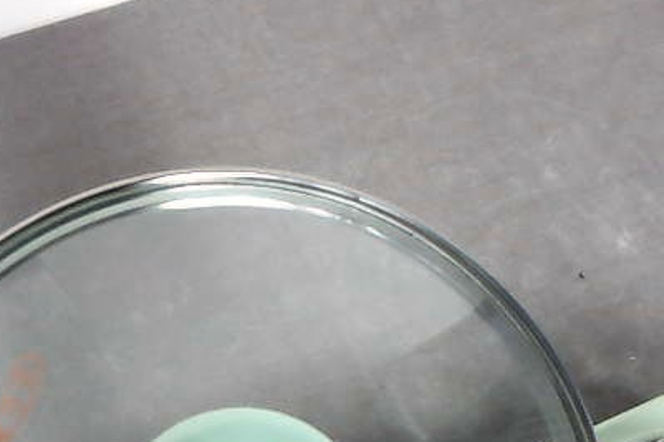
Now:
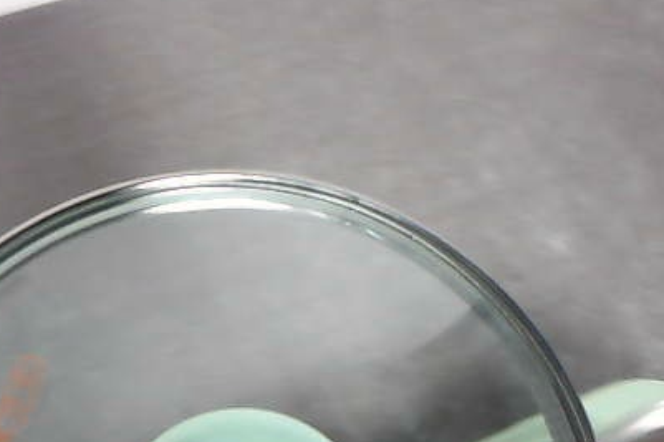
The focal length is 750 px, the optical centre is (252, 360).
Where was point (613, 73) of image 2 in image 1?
out of view
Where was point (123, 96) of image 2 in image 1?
[183, 98]
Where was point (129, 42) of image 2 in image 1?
[189, 43]
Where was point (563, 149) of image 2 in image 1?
[626, 148]
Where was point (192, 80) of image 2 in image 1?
[251, 81]
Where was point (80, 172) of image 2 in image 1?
[142, 173]
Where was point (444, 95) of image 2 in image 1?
[504, 93]
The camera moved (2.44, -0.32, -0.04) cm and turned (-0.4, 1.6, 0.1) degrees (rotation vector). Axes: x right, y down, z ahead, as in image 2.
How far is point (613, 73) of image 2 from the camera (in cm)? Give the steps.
In image 1: out of view, so can't triangulate
Estimated depth ~ 52.9 cm
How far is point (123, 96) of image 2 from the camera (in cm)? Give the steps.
In image 1: (183, 98)
Lens distortion: small
With the camera's turn undone = (183, 98) rotated by (0.4, -1.6, -0.1) degrees = (161, 91)
Disparity in x = 161 - 123 = 38 px
Pixels from centre = 161 - 252 = -91 px
Depth = (focal length * move right - pixels from centre * move ahead) / disparity = (750 * 2.44 - (-91) * (-0.04)) / 38 = (1830 - 3.64) / 38 = 1826.36 / 38 = 48.1 cm
